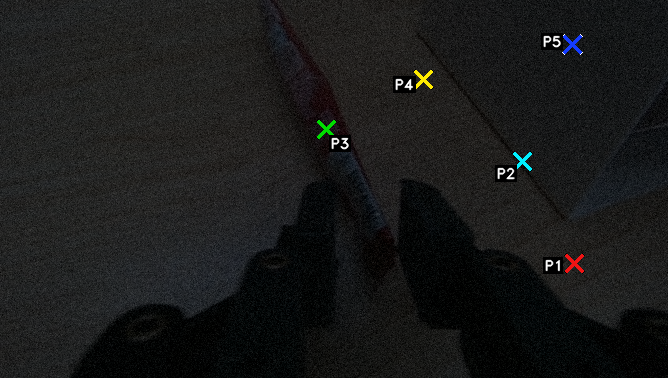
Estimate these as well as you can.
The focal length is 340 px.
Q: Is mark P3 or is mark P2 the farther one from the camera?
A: Mark P2.
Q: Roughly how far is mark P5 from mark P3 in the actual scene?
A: 84 mm.
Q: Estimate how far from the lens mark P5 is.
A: 109 mm.
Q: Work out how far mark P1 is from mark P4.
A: 103 mm.
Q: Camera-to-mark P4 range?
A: 169 mm.
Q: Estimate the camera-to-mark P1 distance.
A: 121 mm.
